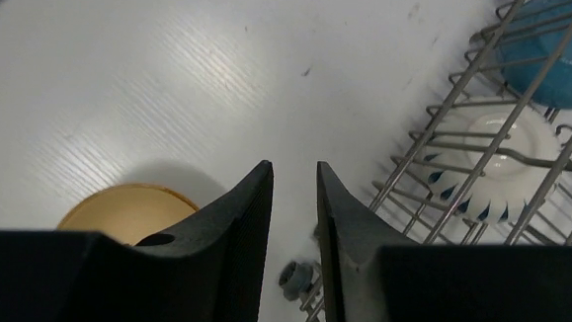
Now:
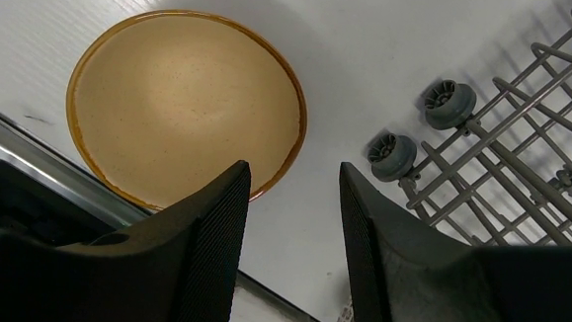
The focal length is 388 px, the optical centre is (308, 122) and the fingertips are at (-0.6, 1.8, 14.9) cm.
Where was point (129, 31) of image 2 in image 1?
[95, 202]
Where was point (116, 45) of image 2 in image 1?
[84, 214]
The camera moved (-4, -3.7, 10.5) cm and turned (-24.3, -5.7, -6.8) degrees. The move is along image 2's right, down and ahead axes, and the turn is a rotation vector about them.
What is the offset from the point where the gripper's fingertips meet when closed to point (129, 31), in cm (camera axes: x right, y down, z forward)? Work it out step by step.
In image 1: (95, 202)
Lens distortion: small, but the parallax is too slight for a reliable depth
Depth: about 17.6 cm
Right of the camera = (x - centre x) * depth / focal length = (129 - 308) * 17.6 / 388 = -8.1 cm
Down from the camera = (y - centre y) * depth / focal length = (31 - 122) * 17.6 / 388 = -4.1 cm
From the fingertips = (right, down, depth) - fingertips = (-8.1, -4.1, 17.6) - (-0.6, 1.8, 14.9) = (-7.5, -5.9, 2.7) cm
Would the fingertips close on that exact spot? no
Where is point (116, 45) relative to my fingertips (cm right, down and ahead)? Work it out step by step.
In image 1: (84, 214)
Lens distortion: small, but the parallax is too slight for a reliable depth
Depth: about 18.1 cm
Right of the camera = (x - centre x) * depth / focal length = (116 - 308) * 18.1 / 388 = -9.0 cm
Down from the camera = (y - centre y) * depth / focal length = (45 - 122) * 18.1 / 388 = -3.6 cm
From the fingertips = (right, down, depth) - fingertips = (-9.0, -3.6, 18.1) - (-0.6, 1.8, 14.9) = (-8.4, -5.4, 3.2) cm
Would the fingertips close on that exact spot? no
